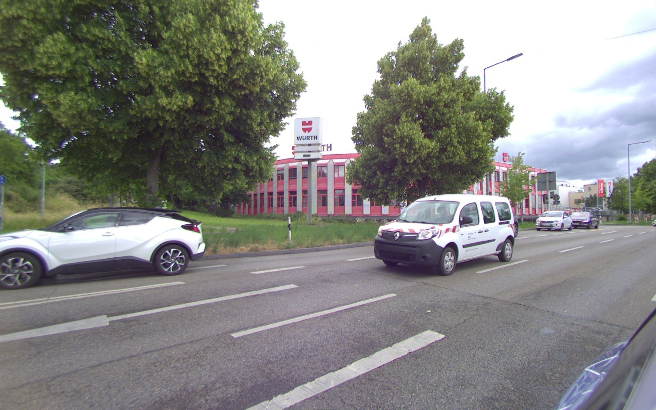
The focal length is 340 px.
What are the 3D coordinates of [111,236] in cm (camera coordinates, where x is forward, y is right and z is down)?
(703, -440, 72)

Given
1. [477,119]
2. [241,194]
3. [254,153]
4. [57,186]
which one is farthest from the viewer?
[241,194]

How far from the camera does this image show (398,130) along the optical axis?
1650 centimetres

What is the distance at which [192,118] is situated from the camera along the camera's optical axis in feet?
30.3

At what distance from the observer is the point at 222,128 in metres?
10.9

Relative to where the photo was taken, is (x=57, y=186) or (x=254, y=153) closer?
(x=254, y=153)

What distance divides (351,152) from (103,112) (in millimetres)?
31939

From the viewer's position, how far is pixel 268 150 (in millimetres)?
13032

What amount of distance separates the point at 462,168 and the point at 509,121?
398cm

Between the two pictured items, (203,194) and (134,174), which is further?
(203,194)

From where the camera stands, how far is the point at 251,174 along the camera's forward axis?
13.0m

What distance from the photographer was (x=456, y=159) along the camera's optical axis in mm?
16738

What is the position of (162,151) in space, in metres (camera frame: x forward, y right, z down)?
(12.33, -5.85, -1.73)

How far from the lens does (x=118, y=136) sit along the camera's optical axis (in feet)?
33.3

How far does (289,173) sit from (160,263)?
3596 centimetres

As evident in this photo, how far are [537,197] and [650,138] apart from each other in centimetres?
1544

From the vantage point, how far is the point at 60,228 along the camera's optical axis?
6.61 m

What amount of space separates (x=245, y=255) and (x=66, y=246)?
525 cm

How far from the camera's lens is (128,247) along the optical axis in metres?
7.17

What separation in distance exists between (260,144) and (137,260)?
776 centimetres

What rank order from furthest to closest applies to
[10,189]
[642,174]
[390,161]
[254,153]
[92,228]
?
[642,174] > [10,189] > [390,161] > [254,153] > [92,228]

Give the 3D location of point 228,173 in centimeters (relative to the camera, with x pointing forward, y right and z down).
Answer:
(1313, -367, -103)

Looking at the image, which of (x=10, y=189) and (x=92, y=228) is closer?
(x=92, y=228)
